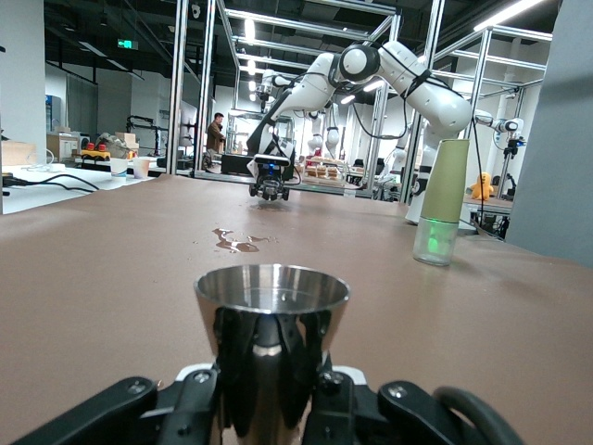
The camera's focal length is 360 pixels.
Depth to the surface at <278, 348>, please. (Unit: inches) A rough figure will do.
4 in
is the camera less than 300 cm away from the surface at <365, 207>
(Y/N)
Y
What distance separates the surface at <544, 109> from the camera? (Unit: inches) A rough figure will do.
69 in
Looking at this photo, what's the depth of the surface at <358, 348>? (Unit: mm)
330 mm
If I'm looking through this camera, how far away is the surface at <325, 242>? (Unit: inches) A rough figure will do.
30 in
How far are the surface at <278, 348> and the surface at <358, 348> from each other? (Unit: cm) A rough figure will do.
25 cm
